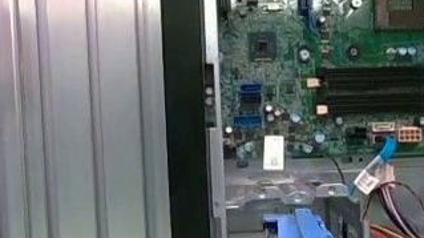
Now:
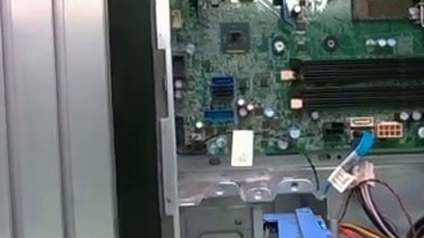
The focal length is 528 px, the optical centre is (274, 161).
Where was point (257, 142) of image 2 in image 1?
[285, 147]
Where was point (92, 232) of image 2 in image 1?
[124, 231]
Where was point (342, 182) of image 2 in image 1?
[367, 185]
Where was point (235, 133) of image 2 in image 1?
[267, 138]
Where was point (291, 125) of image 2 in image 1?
[316, 130]
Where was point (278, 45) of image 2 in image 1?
[303, 54]
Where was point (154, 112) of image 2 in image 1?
[204, 122]
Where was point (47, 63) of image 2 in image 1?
[81, 70]
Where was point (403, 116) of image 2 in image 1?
[422, 121]
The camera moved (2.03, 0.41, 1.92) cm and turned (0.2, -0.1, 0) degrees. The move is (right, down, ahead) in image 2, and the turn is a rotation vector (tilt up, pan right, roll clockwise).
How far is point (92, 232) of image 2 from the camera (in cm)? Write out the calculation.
Same point in image 1: (124, 231)
Lens distortion: small
Without the rotation = (124, 231) rotated by (-0.2, 0.1, 0) degrees = (125, 233)
Shift in x = 125 − 92 = 33 px
Pixels from centre = 125 − 274 = -149 px
Depth = (focal length × move right − pixels from centre × move ahead) ÷ shift = (528 × 2.03 − (-149) × 1.92) ÷ 33 = (1071.84 − (-286.08)) ÷ 33 = 1357.92 ÷ 33 = 41.1 cm
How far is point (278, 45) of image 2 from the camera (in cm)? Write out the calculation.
Same point in image 1: (303, 54)
Lens distortion: small
Without the rotation = (303, 54) rotated by (-0.2, 0.1, 0) degrees = (304, 56)
Shift in x = 304 − 278 = 26 px
Pixels from centre = 304 − 274 = 30 px
Depth = (focal length × move right − pixels from centre × move ahead) ÷ shift = (528 × 2.03 − 30 × 1.92) ÷ 26 = (1071.84 − 57.6) ÷ 26 = 1014.24 ÷ 26 = 39.0 cm
